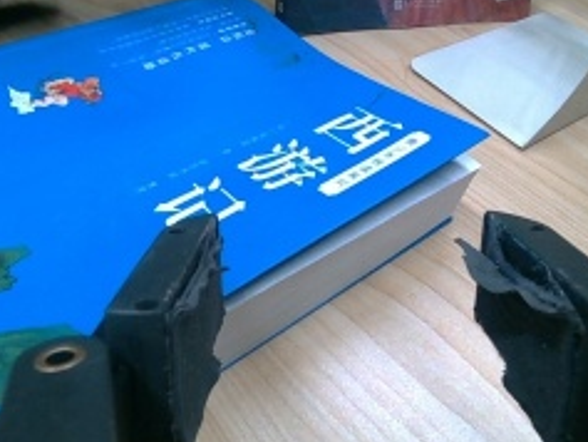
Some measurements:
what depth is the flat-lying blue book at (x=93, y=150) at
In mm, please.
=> The flat-lying blue book at (x=93, y=150) sits about 190 mm away.
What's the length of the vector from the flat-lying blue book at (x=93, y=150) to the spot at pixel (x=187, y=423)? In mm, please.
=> It's about 136 mm.
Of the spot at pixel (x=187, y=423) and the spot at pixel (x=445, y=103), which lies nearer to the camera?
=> Going with the spot at pixel (x=187, y=423).
